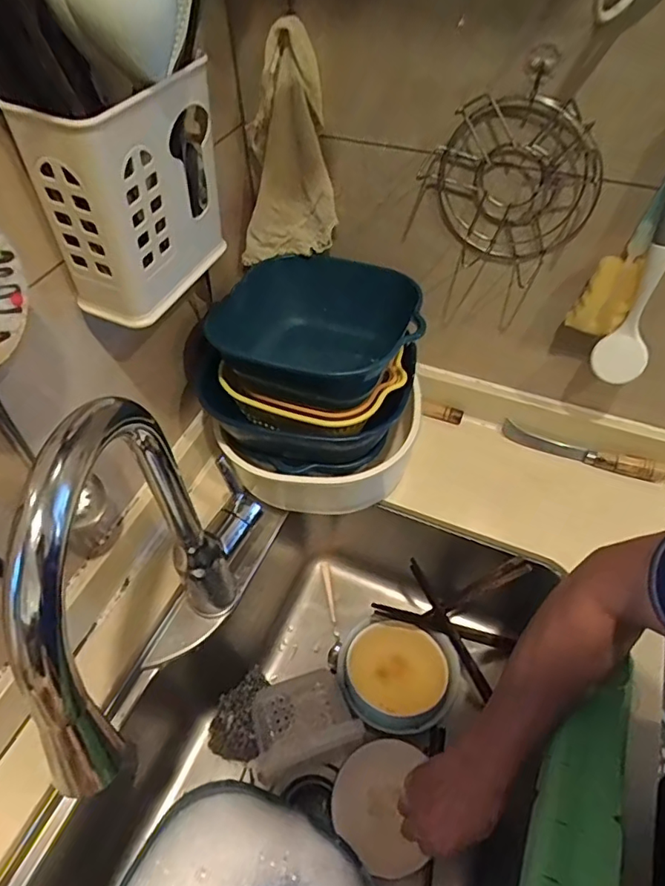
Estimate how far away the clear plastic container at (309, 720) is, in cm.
61.6
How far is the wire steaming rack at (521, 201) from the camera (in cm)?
54.0
